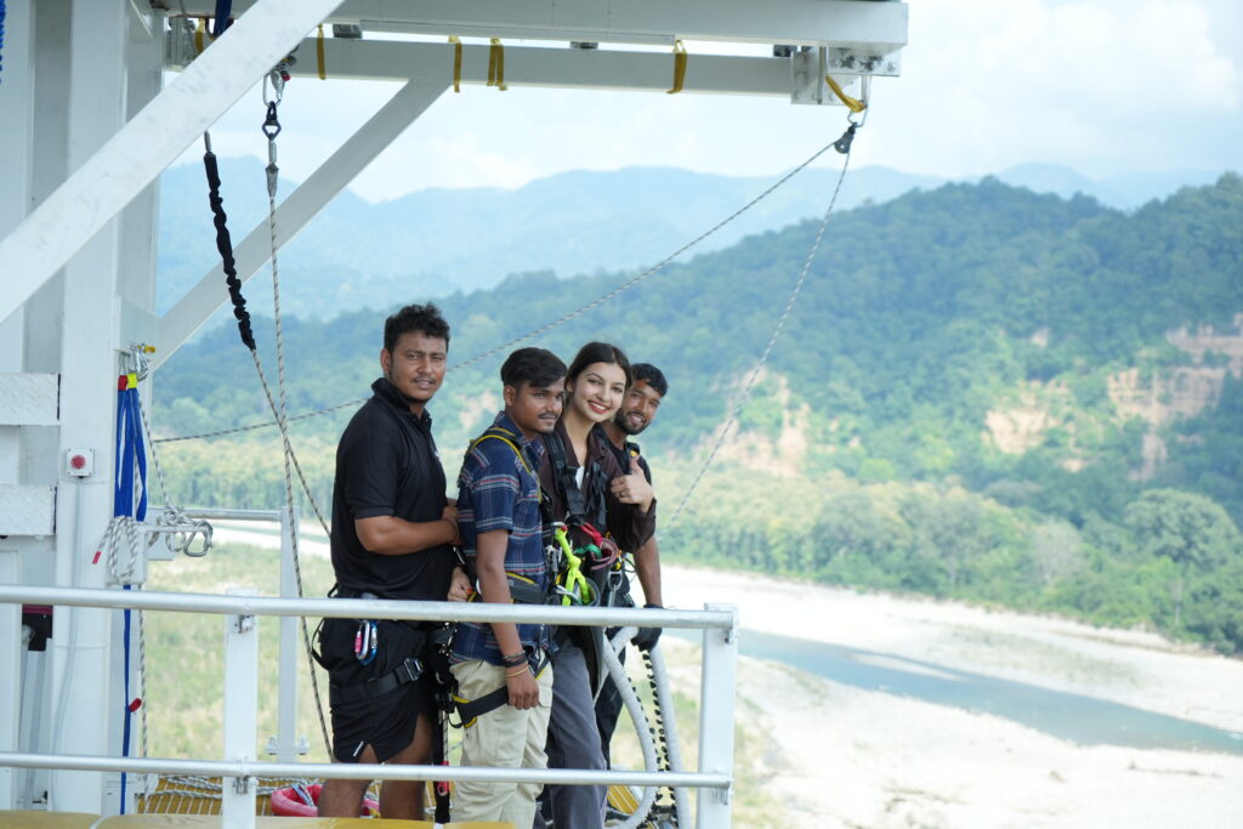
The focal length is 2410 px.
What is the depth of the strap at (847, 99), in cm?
910.0
